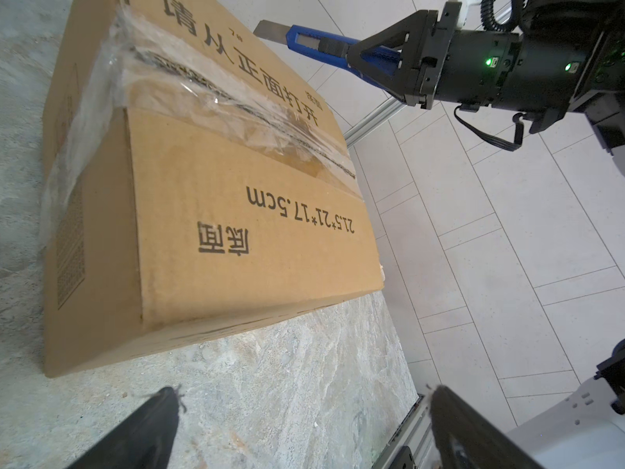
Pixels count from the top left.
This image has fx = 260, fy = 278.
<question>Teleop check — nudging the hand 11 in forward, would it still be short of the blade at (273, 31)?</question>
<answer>Yes</answer>
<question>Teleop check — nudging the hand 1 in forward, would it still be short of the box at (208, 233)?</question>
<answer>Yes</answer>
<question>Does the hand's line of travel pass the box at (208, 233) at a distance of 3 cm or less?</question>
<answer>No</answer>
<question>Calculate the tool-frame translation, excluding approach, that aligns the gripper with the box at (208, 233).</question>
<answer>It's 0.040 m to the left and 0.043 m up in the gripper's frame.</answer>
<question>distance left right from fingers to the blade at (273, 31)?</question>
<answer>That's 0.033 m to the left.</answer>
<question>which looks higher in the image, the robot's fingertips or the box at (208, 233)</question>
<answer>The box at (208, 233) is higher in the image.</answer>
